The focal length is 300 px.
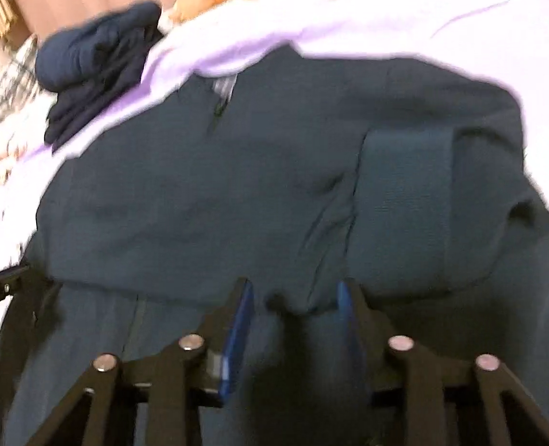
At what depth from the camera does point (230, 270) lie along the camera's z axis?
165 mm

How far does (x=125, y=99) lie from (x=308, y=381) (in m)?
0.518

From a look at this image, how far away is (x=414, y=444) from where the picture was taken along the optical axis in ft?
0.133

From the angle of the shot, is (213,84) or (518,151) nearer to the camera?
(518,151)

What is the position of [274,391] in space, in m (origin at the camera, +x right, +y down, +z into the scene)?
(-0.002, 0.082, 0.127)

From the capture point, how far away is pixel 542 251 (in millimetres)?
108

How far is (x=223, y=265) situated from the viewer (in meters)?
0.168

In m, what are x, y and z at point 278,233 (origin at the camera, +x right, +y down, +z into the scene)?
(0.002, 0.006, 0.170)

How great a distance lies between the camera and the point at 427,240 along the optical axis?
0.426ft

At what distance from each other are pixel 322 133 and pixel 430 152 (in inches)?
3.68

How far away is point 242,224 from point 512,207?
0.160 m

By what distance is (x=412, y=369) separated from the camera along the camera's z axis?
62 mm

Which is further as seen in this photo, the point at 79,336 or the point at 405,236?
the point at 79,336

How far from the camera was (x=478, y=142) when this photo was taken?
0.489 feet

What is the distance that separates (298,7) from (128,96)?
1.055 feet

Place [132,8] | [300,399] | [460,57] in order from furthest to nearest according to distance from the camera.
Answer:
[132,8] > [460,57] > [300,399]

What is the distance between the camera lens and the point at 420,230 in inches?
5.24

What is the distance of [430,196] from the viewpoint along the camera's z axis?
0.135m

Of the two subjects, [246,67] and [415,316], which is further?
[246,67]

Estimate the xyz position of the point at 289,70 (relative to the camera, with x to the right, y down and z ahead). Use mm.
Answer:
(15, -171, 300)

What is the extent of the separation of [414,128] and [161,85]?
0.420 metres

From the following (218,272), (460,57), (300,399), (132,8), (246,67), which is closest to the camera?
(300,399)

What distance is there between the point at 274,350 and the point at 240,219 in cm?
8.4
